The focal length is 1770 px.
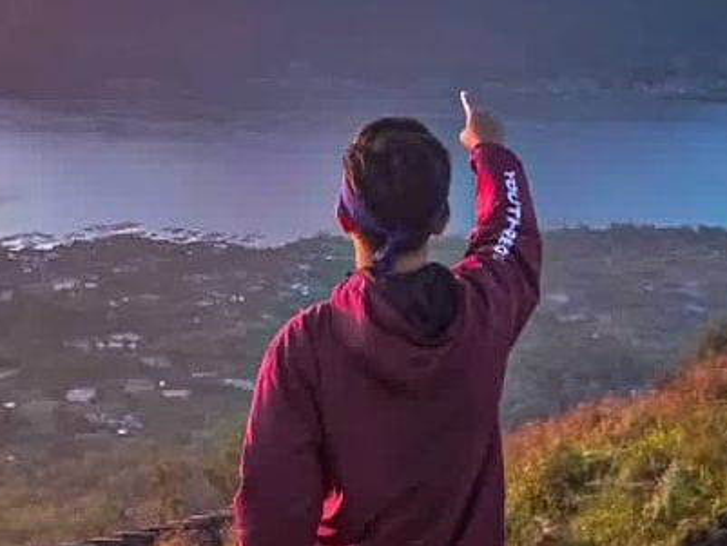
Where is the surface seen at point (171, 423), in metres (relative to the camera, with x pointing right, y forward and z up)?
(-4.24, 38.93, -3.32)

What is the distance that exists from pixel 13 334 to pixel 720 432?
149 feet

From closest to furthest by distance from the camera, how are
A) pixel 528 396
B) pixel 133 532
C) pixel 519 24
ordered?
1. pixel 133 532
2. pixel 528 396
3. pixel 519 24

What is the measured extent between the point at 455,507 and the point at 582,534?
3572 mm

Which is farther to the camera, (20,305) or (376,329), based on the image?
(20,305)

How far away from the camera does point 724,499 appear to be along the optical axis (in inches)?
250

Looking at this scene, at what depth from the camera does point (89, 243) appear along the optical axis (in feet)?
214

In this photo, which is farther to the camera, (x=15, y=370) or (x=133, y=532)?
(x=15, y=370)

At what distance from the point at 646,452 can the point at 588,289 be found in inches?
1461

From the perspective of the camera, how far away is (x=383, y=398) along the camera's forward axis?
283 centimetres

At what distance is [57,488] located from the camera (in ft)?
113

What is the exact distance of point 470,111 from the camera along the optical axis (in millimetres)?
3339

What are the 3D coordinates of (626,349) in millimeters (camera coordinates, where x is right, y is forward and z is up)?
(4972, 33458, -1442)

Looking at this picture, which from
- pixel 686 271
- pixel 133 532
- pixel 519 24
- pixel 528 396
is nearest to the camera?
pixel 133 532

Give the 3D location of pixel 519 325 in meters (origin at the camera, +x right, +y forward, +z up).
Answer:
(0.27, 3.08, -0.09)

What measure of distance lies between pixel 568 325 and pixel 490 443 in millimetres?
36175

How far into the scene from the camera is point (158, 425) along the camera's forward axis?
3912 cm

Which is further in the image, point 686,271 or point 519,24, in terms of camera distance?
point 519,24

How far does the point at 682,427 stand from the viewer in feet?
25.1

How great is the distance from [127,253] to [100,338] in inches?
488

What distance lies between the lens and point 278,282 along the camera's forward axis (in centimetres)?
5089

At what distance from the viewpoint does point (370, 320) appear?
9.16 ft

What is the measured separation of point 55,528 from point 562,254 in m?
26.7
